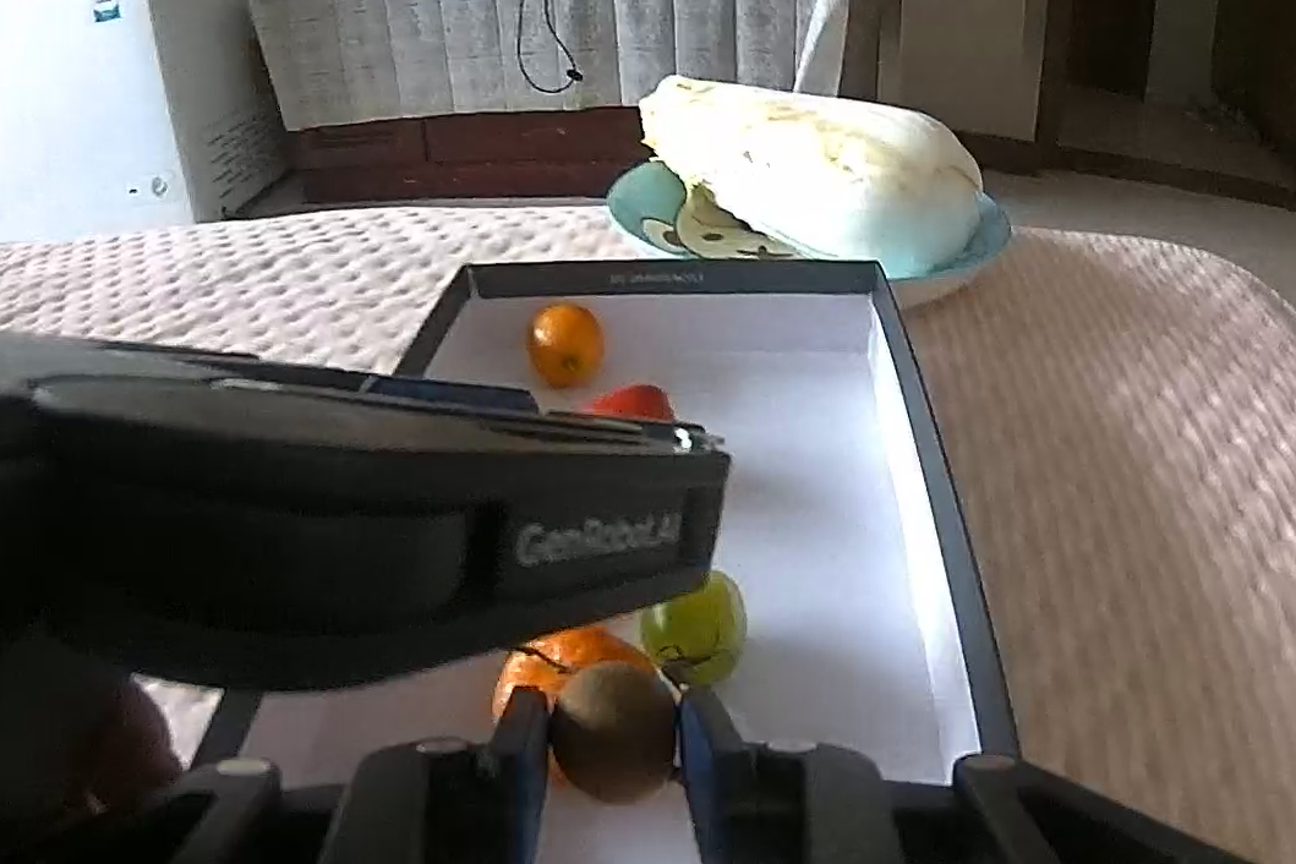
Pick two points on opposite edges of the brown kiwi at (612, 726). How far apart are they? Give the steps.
True span ≈ 2.2 cm
Edges: (608, 801), (617, 662)
Span in pixels = √((617 - 608)² + (801 - 662)²) = 139 px
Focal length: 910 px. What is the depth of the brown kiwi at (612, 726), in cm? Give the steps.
Distance = focal length × true span / span in pixels = 910 × 2.2 / 139 = 14.4 cm
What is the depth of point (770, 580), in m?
0.273
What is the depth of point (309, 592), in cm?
6.9
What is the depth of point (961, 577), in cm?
21.9
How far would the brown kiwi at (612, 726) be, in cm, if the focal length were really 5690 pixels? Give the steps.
Distance = focal length × true span / span in pixels = 5690 × 2.2 / 139 = 90.1 cm
